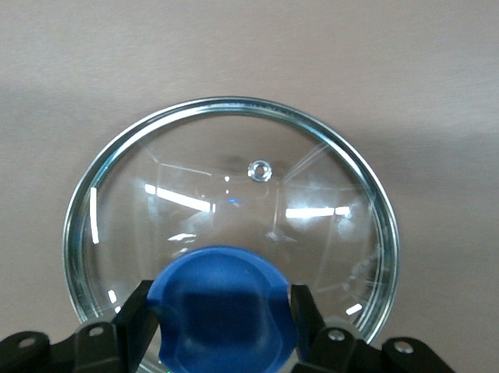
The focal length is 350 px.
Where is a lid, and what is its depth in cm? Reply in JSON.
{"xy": [248, 173], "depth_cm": 18.0}
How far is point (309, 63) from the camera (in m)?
0.172
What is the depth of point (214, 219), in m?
0.186
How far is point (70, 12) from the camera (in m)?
0.172
